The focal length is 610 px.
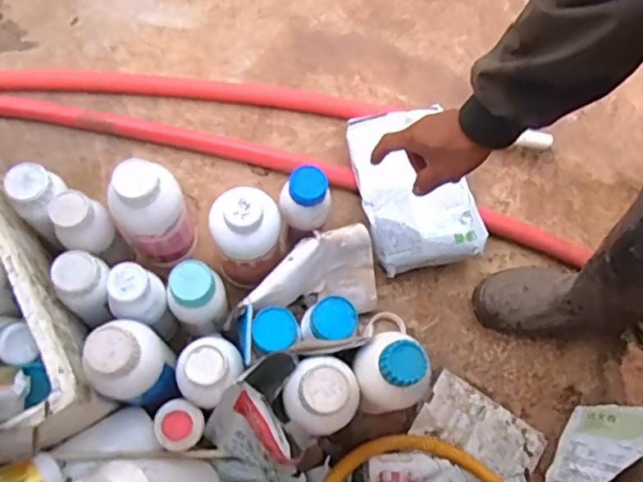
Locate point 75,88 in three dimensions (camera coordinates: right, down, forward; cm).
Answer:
(-41.6, -25.7, 102.4)

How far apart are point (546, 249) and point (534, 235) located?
1.14 inches

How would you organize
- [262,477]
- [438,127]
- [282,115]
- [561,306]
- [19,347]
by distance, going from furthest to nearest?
[282,115] → [561,306] → [262,477] → [19,347] → [438,127]

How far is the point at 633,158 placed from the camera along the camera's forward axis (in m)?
1.05

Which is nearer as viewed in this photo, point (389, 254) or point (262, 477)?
point (262, 477)

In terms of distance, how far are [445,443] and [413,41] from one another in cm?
67.0

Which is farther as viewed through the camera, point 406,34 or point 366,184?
point 406,34

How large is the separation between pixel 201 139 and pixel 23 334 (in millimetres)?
438

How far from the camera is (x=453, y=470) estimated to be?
80.4 centimetres

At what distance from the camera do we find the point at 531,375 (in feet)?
2.97

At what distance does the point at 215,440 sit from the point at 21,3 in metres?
0.85

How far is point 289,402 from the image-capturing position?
67.7 centimetres

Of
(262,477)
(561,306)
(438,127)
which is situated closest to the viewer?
(438,127)

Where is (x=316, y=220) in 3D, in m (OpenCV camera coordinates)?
(-0.006, -0.028, 0.801)

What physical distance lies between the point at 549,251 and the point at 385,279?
0.27 meters

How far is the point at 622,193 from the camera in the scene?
1.00 m

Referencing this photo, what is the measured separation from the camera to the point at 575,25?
419mm

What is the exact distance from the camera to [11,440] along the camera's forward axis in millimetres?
599

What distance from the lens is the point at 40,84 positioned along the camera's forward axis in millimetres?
1016

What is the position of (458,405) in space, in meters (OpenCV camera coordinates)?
(0.199, 0.238, 0.876)

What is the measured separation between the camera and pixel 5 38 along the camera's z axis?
3.505ft

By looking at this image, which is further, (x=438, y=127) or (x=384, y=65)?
(x=384, y=65)

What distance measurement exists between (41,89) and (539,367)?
36.32 inches
